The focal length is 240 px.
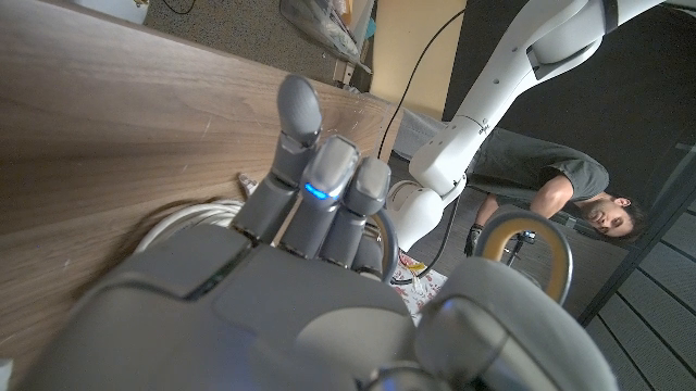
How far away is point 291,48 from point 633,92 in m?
2.00

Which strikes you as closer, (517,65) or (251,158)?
(251,158)

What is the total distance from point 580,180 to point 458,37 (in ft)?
3.51

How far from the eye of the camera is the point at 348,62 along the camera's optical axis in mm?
1785

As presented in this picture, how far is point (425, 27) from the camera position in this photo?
163.4cm

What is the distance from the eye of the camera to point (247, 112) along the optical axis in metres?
0.24

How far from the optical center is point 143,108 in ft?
0.52

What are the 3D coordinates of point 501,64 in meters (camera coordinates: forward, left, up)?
(0.388, -0.240, 0.207)

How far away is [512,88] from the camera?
38.6 centimetres

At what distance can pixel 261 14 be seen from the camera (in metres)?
1.19

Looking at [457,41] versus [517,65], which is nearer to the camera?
[517,65]

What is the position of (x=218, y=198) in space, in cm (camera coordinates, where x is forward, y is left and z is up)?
(24.2, 13.5, 0.5)

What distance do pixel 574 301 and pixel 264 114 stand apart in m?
2.46

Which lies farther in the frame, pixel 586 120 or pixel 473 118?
pixel 586 120

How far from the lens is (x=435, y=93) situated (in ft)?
5.70

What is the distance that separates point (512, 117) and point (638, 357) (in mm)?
1487

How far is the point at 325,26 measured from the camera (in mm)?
1227

